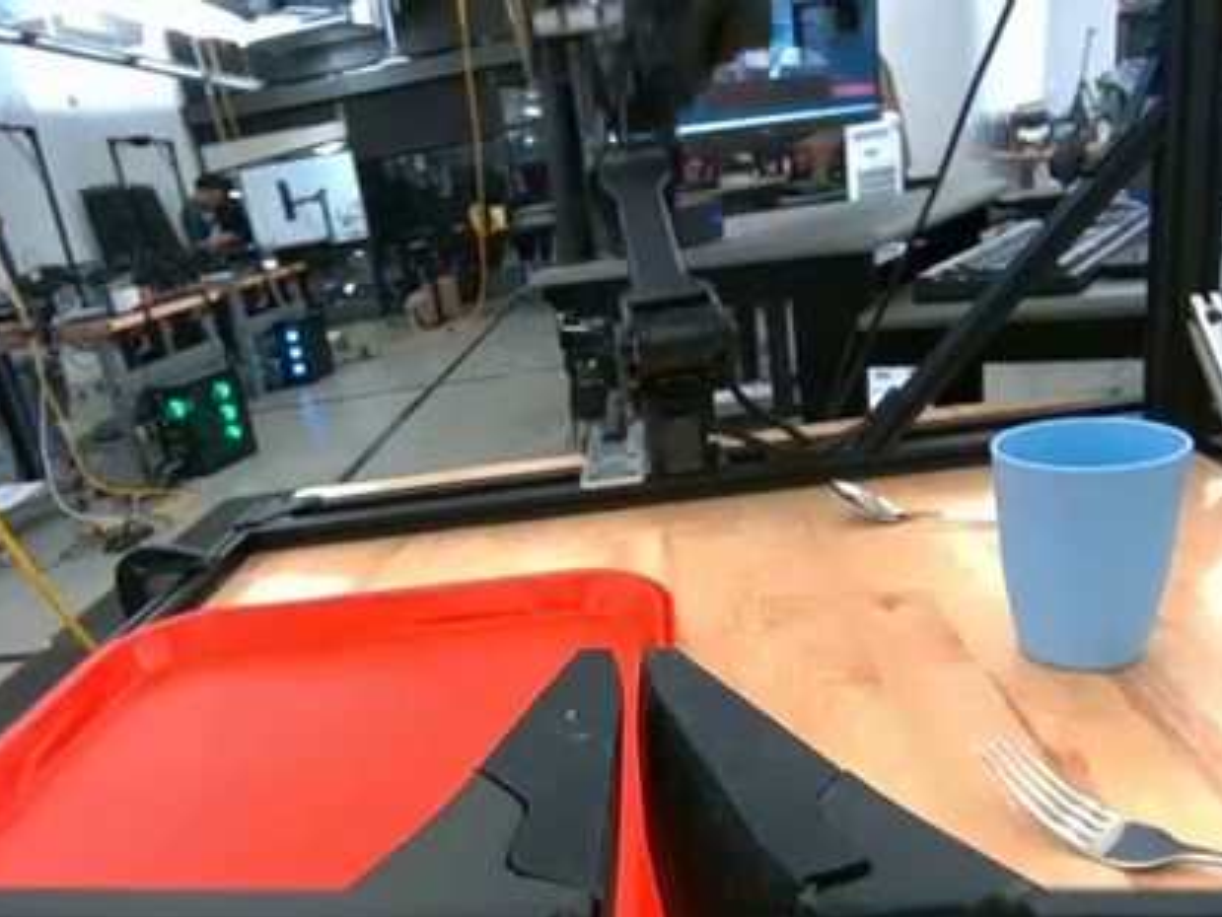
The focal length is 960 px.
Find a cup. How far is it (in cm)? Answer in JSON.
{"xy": [1090, 539], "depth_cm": 40.3}
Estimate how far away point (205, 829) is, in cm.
42.5
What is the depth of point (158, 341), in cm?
493.5
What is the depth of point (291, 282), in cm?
563.3
